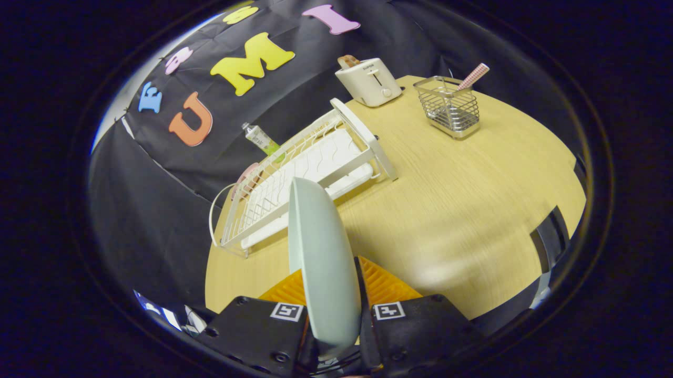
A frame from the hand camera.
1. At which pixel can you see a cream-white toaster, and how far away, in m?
(369,81), 0.37 meters
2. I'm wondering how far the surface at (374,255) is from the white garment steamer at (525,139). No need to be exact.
This image doesn't seem to have a white garment steamer in it.
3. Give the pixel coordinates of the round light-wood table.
(463,210)
